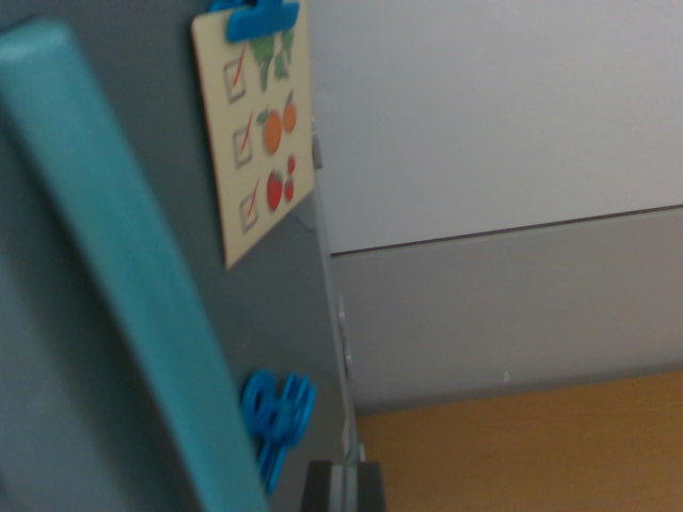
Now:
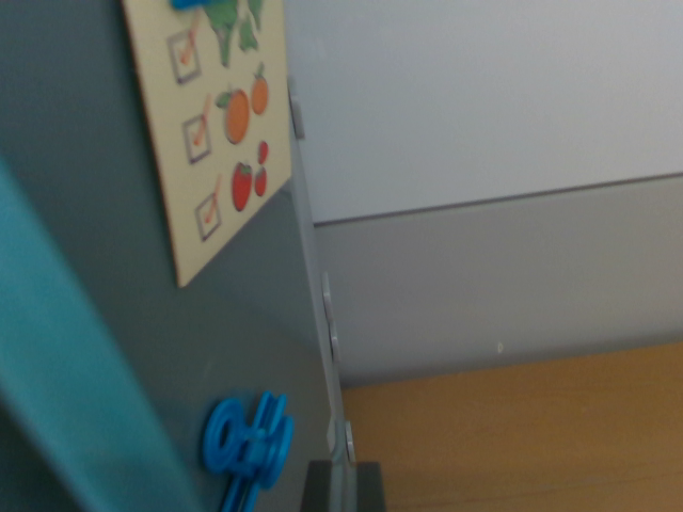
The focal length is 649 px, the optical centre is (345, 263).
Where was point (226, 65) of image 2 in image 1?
[265, 90]
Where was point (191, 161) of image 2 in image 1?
[238, 165]
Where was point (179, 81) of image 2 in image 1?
[231, 99]
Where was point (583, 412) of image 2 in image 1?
[587, 438]
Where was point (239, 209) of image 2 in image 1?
[272, 210]
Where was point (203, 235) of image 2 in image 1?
[244, 227]
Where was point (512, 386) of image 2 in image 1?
[519, 414]
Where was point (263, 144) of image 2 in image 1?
[291, 157]
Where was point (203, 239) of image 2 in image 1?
[244, 231]
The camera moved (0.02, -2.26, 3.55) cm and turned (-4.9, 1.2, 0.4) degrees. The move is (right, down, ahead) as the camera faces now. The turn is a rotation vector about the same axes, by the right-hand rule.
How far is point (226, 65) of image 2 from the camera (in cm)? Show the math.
Same point in image 1: (265, 90)
Lens distortion: small
Without the rotation = (265, 90) rotated by (4.9, -1.2, -0.4) degrees = (247, 29)
Shift in y = 29 - 65 = -36 px
Pixels from centre = 29 - 263 = -234 px
Depth = (focal length × move down - pixels from centre × move ahead) / shift = (649 × (-2.26) - (-234) × 3.55) / (-36) = (-1466.74 - (-830.7)) / (-36) = -636.04 / (-36) = 17.7 cm
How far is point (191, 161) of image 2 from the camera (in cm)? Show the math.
Same point in image 1: (238, 165)
Lens distortion: small
Without the rotation = (238, 165) rotated by (4.9, -1.2, -0.4) degrees = (221, 108)
Shift in y = 108 - 161 = -53 px
Pixels from centre = 108 - 263 = -155 px
Depth = (focal length × move down - pixels from centre × move ahead) / shift = (649 × (-2.26) - (-155) × 3.55) / (-53) = (-1466.74 - (-550.25)) / (-53) = -916.49 / (-53) = 17.3 cm
